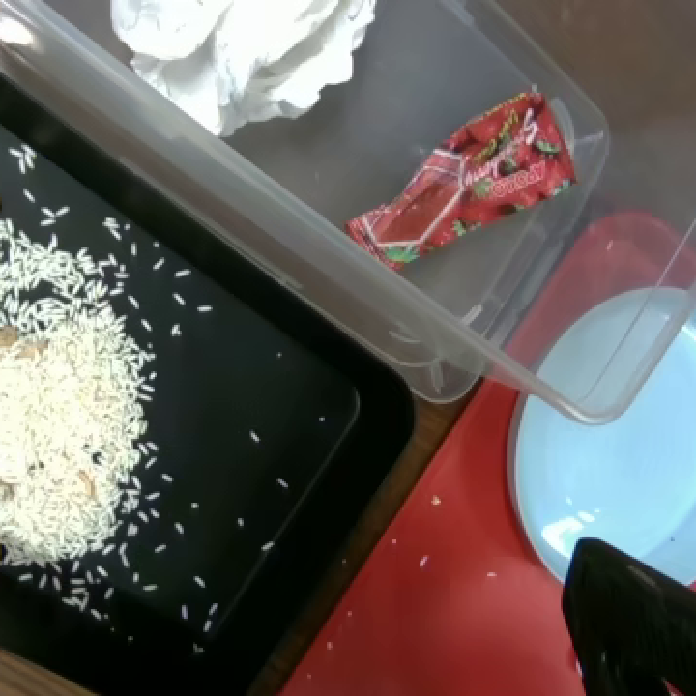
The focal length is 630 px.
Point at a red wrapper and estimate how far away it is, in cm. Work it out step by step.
Location: (499, 167)
Edges: (438, 149), (477, 227)
Size in pixels = √((477 - 438)² + (227 - 149)²) = 87 px
Actual size ≈ 4.3 cm
Depth = focal length × actual size / size in pixels = 630 × 4.3 / 87 = 31.1 cm
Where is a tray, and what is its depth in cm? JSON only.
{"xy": [267, 377], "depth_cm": 31.2}
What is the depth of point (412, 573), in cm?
34.4
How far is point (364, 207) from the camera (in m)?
0.319
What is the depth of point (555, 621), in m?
0.373
